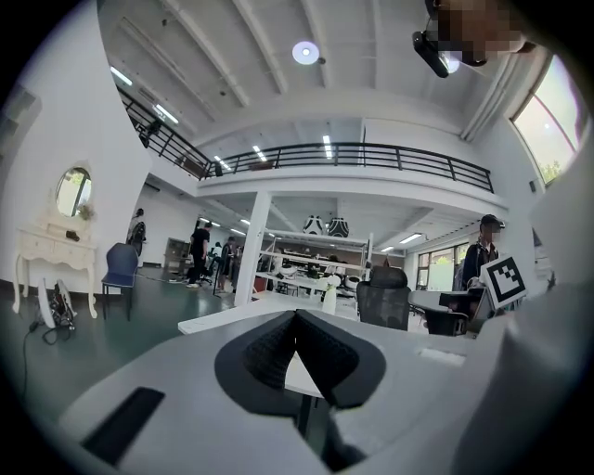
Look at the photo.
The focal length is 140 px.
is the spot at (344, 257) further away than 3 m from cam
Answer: yes
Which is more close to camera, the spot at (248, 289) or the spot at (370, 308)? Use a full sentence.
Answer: Between the spot at (248, 289) and the spot at (370, 308), the one closer to the camera is the spot at (370, 308).
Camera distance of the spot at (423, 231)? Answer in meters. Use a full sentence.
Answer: Seen from the camera, the spot at (423, 231) lies at a depth of 3.23 m.
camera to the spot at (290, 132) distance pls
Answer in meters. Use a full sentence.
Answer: As far as I can tell, the spot at (290, 132) is 4.98 m from the camera.
